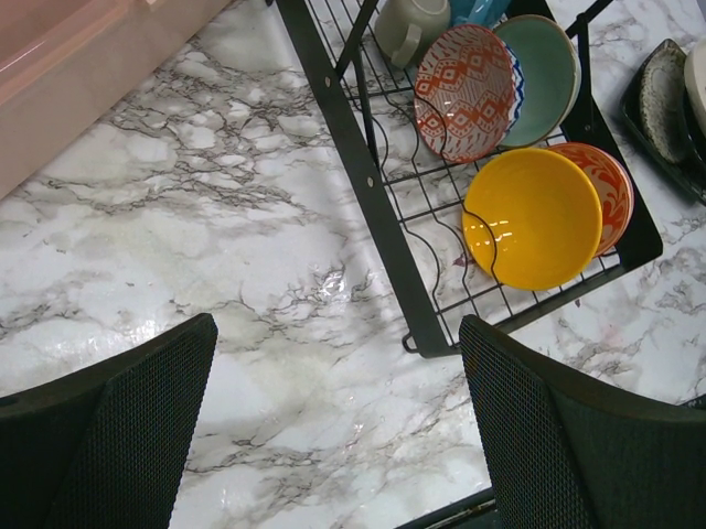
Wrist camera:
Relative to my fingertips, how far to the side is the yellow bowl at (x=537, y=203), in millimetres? 169 mm to the right, more or less.
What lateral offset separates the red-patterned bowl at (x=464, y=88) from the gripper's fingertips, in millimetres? Just about 114 mm to the right.
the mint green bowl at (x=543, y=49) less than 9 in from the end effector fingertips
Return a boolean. False
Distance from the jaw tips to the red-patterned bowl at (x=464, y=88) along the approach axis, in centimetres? That'd be 32.9 cm.
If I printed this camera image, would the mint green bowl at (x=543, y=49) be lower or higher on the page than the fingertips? The mint green bowl at (x=543, y=49) is higher in the camera image.
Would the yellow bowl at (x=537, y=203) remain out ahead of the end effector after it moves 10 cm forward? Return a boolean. True
